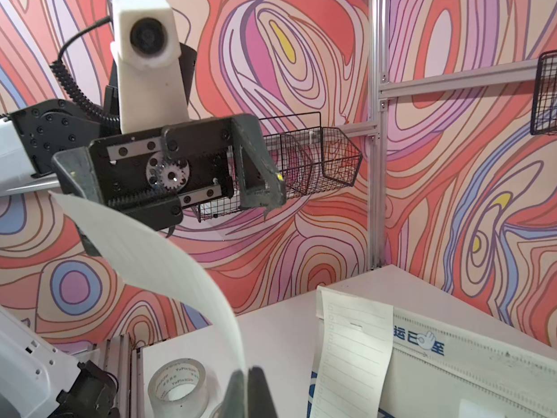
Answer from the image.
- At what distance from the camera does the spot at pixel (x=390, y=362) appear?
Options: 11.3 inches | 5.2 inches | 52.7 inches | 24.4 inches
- 11.3 inches
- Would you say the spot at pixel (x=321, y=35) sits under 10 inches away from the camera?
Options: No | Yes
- No
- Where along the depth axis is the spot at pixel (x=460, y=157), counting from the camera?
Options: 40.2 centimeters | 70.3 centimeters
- 70.3 centimeters
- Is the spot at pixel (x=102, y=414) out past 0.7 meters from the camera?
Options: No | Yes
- No
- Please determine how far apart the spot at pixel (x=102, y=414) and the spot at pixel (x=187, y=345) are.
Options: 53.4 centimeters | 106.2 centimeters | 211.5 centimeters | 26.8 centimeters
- 26.8 centimeters
